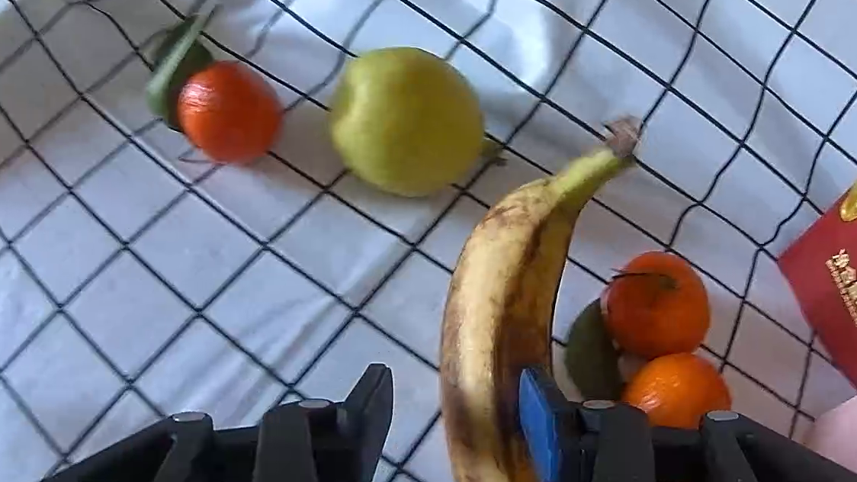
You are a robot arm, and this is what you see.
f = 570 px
Ignore everything else; how wide is the small green pear at (406,120)?
0.062 m.
